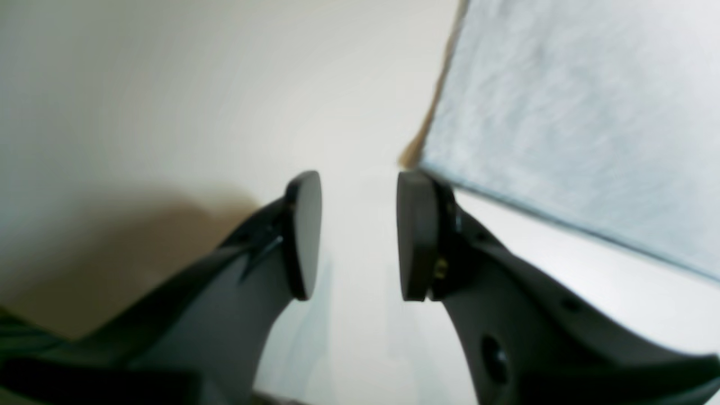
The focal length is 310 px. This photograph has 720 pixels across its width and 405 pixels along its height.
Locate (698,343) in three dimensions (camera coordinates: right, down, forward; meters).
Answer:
(0.203, 0.084, 0.182)

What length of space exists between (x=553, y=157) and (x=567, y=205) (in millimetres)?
33

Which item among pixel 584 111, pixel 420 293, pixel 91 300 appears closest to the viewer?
pixel 420 293

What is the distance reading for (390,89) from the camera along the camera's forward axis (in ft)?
0.67

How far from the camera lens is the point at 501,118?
0.21m

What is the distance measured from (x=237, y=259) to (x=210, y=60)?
0.18 m

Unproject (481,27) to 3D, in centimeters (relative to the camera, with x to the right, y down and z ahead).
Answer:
(8.5, -13.1, 22.4)

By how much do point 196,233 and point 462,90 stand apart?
0.19m

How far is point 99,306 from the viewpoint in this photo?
0.16 meters

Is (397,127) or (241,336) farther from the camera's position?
(397,127)

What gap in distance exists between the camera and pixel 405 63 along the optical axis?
8.33 inches

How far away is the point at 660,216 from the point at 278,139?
255 millimetres

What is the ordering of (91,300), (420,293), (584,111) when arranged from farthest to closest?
(584,111) → (91,300) → (420,293)

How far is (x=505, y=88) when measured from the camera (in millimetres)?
213

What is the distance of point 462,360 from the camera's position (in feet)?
0.54

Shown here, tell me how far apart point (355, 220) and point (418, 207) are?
9.4 cm

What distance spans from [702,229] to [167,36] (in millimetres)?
384

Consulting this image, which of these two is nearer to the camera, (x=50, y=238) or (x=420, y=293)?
(x=420, y=293)

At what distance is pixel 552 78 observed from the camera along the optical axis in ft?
0.72

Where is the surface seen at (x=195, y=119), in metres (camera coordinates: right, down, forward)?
(-0.106, -0.053, 0.189)

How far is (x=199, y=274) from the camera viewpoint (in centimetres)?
6.5

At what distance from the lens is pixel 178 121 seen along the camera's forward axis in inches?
7.38
